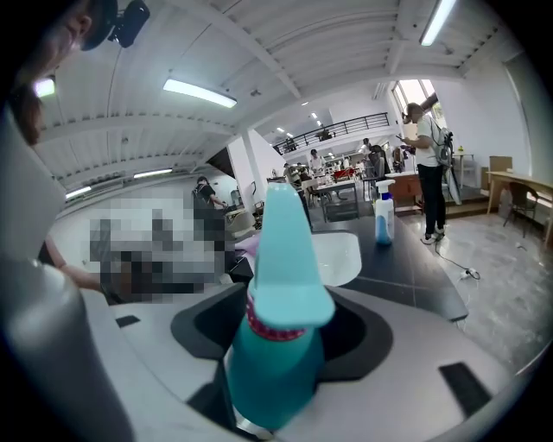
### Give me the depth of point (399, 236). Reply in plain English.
I'd say 0.32 m.

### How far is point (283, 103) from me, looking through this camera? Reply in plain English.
It's roughly 2.22 m from the lens.

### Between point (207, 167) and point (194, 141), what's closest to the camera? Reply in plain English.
It's point (194, 141).

